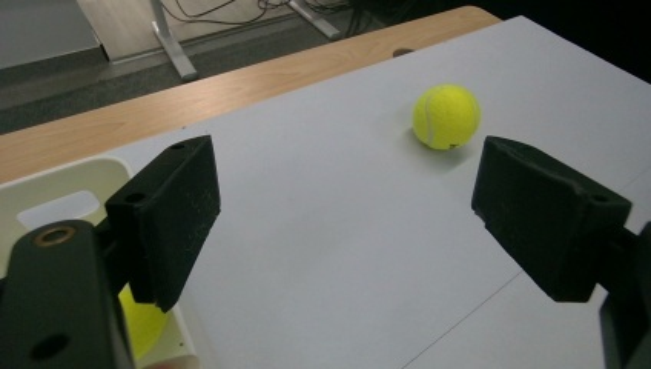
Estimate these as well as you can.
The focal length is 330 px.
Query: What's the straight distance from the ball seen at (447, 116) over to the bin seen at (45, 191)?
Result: The distance separating the ball seen at (447, 116) and the bin seen at (45, 191) is roughly 31.7 cm.
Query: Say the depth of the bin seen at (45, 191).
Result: The image puts the bin seen at (45, 191) at a depth of 20.0 cm.
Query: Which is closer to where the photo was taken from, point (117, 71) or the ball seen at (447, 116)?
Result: In the depth comparison of point (117, 71) and the ball seen at (447, 116), the closer one is the ball seen at (447, 116).
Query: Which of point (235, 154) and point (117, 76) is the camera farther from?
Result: Out of point (235, 154) and point (117, 76), the one further from the camera is point (117, 76).
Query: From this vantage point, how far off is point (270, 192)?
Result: From the viewpoint of this photo, point (270, 192) is 31.0 cm away.
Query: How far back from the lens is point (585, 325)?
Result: The range from the camera to point (585, 325) is 25.7 cm.
